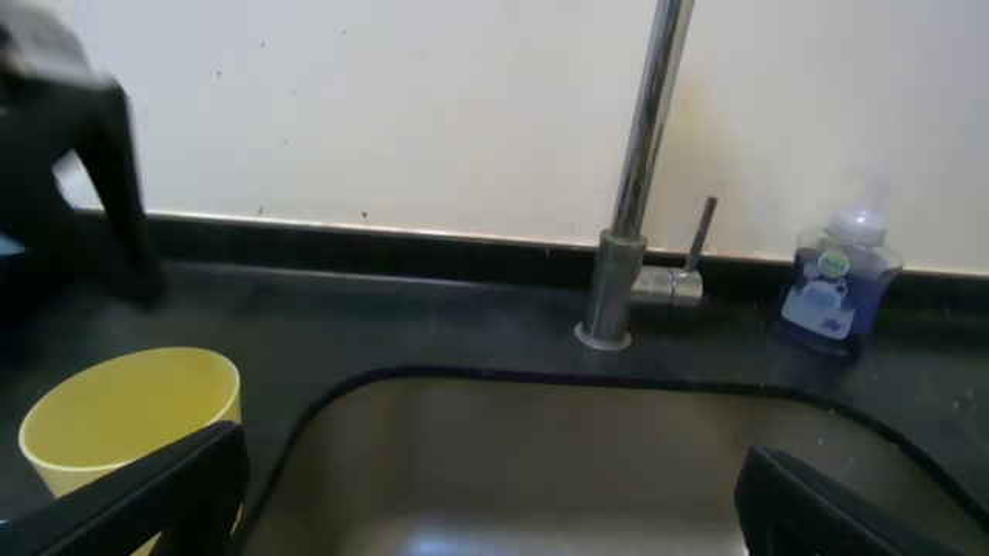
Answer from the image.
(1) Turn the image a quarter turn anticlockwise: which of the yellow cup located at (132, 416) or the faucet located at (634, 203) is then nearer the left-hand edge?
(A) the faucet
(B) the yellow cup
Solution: (A) the faucet
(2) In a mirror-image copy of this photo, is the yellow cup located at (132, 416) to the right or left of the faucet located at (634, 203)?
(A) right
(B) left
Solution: (A) right
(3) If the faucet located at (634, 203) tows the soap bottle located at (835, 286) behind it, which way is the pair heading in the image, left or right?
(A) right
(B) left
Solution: (B) left
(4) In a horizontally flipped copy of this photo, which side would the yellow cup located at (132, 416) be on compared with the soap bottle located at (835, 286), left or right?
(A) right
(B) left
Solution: (A) right
